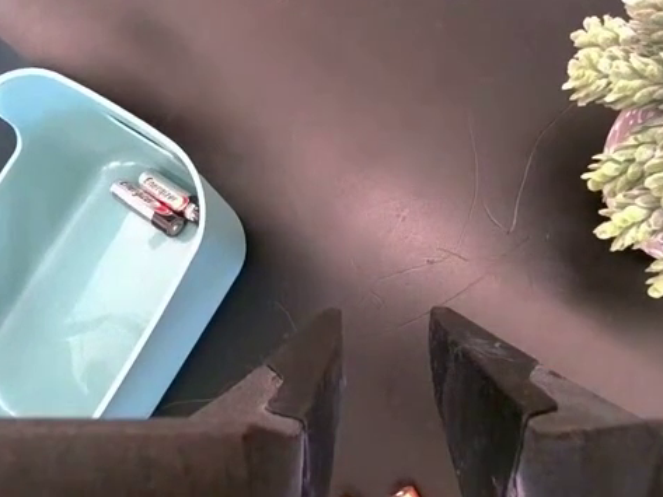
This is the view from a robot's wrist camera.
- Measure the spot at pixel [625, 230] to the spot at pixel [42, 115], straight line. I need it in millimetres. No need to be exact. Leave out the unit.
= 270
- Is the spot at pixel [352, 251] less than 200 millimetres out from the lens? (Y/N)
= N
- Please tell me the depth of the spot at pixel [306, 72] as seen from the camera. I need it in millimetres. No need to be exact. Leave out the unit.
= 277
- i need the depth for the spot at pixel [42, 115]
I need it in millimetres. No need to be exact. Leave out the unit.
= 238
